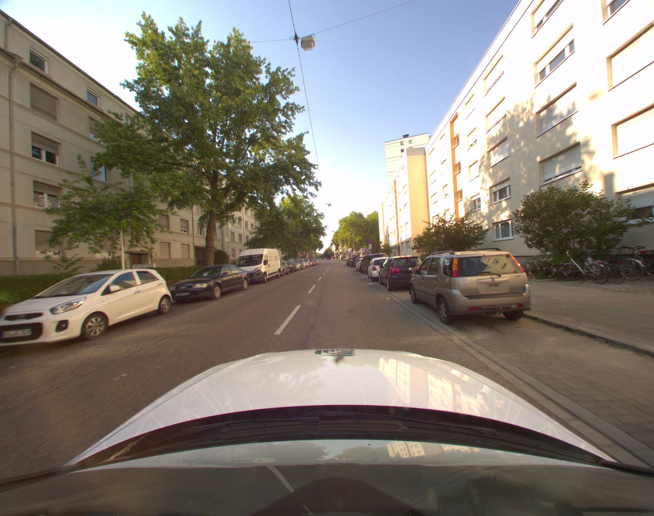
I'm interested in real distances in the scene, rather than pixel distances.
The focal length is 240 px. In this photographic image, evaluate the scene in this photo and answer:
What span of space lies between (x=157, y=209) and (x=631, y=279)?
66.0 feet

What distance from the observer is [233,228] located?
43982 mm

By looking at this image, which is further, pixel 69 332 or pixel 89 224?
pixel 89 224

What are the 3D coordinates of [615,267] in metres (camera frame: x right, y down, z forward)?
(9.79, 0.39, 8.43)

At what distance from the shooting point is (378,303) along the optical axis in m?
7.85

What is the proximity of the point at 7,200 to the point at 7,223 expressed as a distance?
1283 mm

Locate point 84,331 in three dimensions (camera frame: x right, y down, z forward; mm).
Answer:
(-5234, 1577, 5178)

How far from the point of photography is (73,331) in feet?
16.0

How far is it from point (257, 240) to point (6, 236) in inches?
1001

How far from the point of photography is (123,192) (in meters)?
11.2

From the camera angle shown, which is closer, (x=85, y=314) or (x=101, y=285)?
(x=85, y=314)

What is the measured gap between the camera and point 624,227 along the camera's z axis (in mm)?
9006

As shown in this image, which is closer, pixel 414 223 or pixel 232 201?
pixel 232 201

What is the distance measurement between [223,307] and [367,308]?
448cm

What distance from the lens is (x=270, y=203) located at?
21873 mm

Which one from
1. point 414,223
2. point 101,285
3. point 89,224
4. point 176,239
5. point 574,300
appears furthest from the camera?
point 414,223

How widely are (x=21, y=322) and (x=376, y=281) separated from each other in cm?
1308

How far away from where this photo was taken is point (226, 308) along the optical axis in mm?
7388

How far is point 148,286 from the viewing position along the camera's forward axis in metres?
7.05

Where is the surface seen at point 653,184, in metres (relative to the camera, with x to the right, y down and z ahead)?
(11.67, -2.59, 8.88)

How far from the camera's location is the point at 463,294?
4.90 meters

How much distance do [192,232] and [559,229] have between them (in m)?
34.6

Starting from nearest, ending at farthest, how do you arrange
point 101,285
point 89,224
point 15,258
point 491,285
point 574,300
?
point 491,285 → point 101,285 → point 574,300 → point 89,224 → point 15,258
